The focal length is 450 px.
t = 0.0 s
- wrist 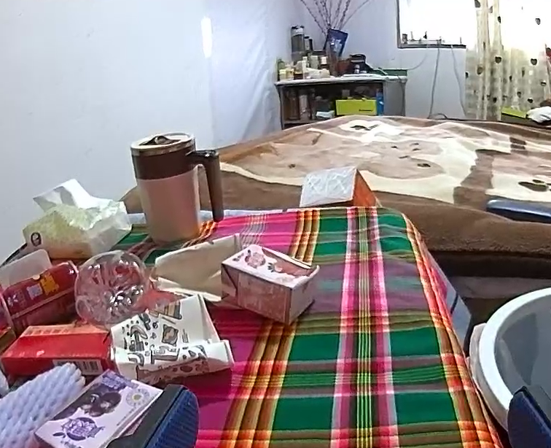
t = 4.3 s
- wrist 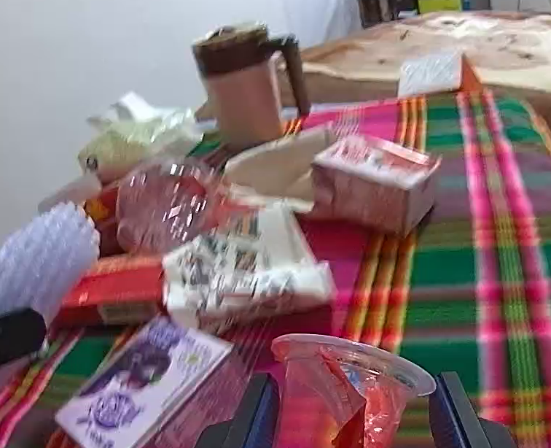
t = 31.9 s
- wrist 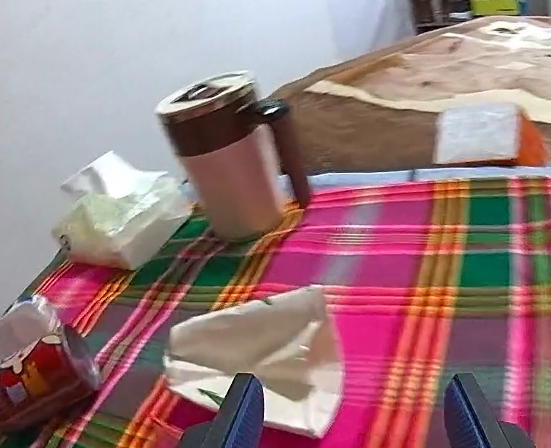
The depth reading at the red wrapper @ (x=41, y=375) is 25.2 centimetres.
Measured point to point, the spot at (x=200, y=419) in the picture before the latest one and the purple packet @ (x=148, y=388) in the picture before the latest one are 2.4 centimetres apart.
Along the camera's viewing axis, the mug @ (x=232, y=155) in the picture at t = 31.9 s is 35.5 centimetres out.
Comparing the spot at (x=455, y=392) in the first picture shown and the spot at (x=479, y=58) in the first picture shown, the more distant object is the spot at (x=479, y=58) in the first picture shown.
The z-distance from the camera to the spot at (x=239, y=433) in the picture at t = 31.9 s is 9.4 centimetres.
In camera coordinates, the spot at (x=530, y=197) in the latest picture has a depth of 30.6 centimetres.
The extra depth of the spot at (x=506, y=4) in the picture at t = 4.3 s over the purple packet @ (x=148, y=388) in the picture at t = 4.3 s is 203.1 centimetres.
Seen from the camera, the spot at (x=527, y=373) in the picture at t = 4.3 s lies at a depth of 15.7 centimetres.
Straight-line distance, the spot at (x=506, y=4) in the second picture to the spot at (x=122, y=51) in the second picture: 212.5 centimetres.
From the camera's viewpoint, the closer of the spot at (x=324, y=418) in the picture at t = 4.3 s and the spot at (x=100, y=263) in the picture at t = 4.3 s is the spot at (x=324, y=418) in the picture at t = 4.3 s.
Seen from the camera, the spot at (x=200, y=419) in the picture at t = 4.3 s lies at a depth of 15.9 centimetres.
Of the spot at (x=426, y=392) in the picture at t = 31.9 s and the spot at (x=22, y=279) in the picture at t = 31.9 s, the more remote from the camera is the spot at (x=22, y=279) in the picture at t = 31.9 s.
